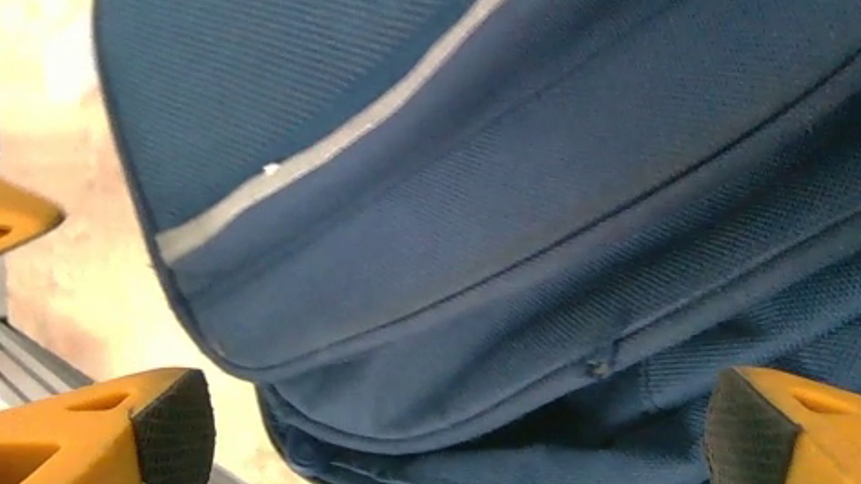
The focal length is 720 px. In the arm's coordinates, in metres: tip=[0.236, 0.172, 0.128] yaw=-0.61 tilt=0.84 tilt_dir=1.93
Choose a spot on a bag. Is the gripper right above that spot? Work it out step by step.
Bag: at (570, 62)
Where the gripper would land: (671, 312)
Offset right in the picture ≈ -0.013 m
Offset up in the picture ≈ 0.047 m
Picture right, in the arm's axes = (cos(yaw), sin(yaw)) = (cos(-0.61), sin(-0.61)) = (0.820, -0.573)
Picture up, in the arm's axes = (-sin(yaw), cos(yaw)) = (0.573, 0.820)
Move = offset right × picture right + offset up × picture up = -0.013 × (0.820, -0.573) + 0.047 × (0.573, 0.820) = (0.016, 0.046) m
New position = tip + move = (0.236, 0.172) + (0.016, 0.046) = (0.252, 0.218) m
Length of the move = √(0.016² + 0.046²) = 0.049 m
Lined up (within 0.02 m)? 0.049 ≥ 0.02, so no
